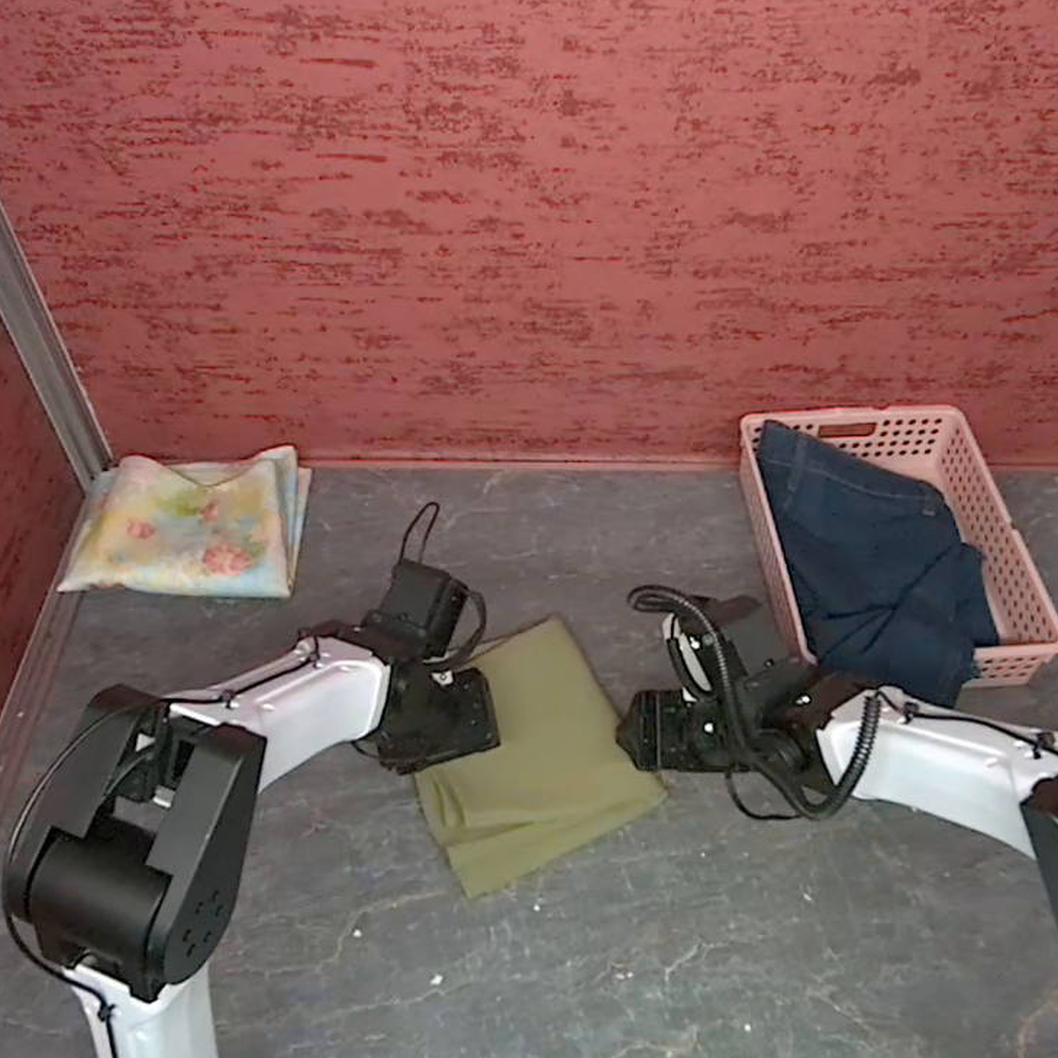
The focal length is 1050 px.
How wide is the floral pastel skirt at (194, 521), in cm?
23.9
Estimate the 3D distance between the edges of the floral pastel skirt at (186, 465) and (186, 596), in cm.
18.7
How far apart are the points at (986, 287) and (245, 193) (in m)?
0.748
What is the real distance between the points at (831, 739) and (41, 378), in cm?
93.2
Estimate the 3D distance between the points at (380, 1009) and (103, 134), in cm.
80.7
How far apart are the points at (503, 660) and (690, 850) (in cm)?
25.3
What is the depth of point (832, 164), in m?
0.972
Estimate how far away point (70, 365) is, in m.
1.158
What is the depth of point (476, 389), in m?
1.182
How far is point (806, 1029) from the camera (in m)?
0.843
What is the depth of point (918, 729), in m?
0.630
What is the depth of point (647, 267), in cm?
106.1
